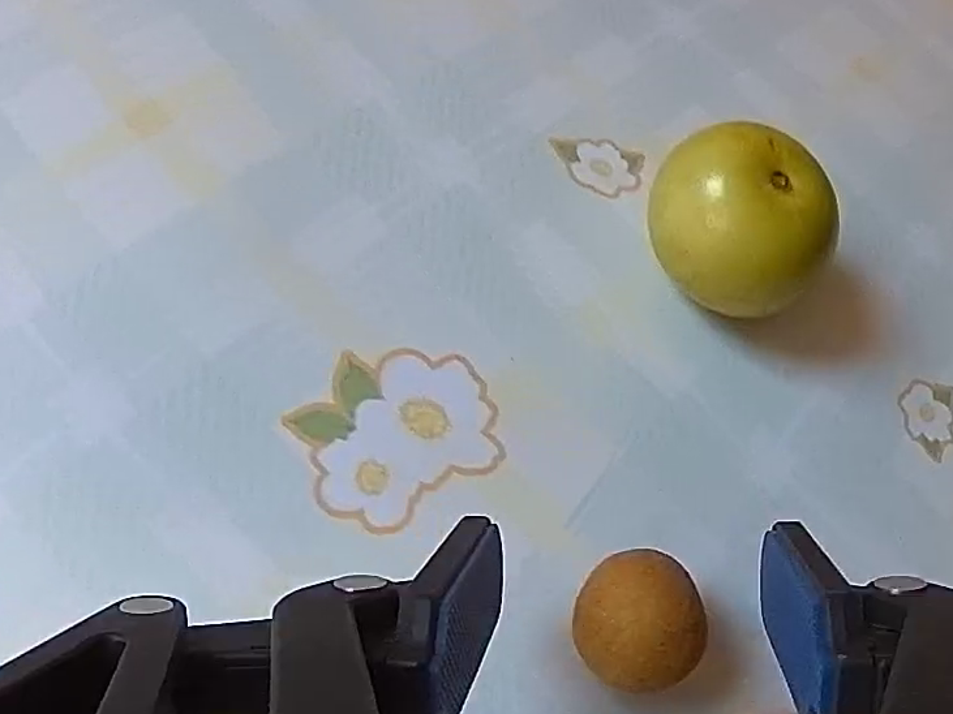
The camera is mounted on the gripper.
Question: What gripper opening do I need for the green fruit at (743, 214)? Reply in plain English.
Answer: Something like 45 mm.

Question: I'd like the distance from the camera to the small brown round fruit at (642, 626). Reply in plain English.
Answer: Somewhere near 176 mm.

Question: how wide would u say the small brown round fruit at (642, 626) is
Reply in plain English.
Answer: Best guess: 26 mm.

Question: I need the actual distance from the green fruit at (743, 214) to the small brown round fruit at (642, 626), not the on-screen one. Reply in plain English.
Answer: My estimate is 97 mm.

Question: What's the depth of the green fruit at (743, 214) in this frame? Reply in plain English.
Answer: I'd say 223 mm.

